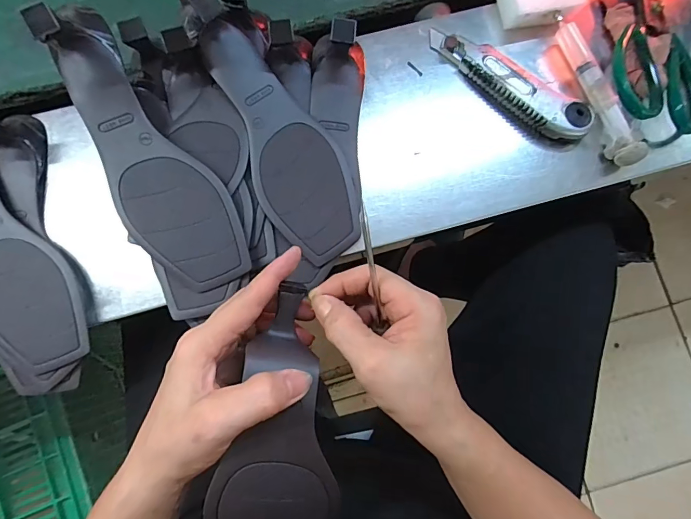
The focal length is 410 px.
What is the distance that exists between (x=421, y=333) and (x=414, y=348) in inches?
0.40

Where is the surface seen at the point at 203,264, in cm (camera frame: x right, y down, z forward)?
(-11.2, 0.4, 32.9)

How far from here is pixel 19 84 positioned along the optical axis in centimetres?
40.8

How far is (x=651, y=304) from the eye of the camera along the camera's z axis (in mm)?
1168

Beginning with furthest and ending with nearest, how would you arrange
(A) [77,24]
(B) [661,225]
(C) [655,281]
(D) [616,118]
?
(B) [661,225]
(C) [655,281]
(D) [616,118]
(A) [77,24]

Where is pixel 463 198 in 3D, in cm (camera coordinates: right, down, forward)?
(10.5, -5.4, 36.0)

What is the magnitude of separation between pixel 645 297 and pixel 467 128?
1117 mm

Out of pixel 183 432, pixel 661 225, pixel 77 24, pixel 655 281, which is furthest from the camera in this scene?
pixel 661 225

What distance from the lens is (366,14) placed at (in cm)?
41.2

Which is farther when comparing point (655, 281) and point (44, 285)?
point (655, 281)

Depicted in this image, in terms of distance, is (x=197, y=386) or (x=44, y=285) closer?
(x=197, y=386)

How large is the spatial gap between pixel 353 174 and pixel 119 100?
7.52 inches

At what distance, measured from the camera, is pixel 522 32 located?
38.3 centimetres

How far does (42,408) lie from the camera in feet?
1.825

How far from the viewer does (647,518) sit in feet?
3.735

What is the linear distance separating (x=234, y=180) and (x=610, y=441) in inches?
50.45

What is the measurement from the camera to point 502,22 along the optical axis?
0.381 meters

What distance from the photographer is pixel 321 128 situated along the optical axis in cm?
35.7

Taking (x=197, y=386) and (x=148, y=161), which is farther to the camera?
(x=148, y=161)

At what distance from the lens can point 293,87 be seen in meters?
0.362

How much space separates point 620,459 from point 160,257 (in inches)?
52.23

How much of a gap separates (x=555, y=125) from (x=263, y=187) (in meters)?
0.258

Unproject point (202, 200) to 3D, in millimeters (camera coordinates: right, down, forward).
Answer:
(-114, -47, 334)
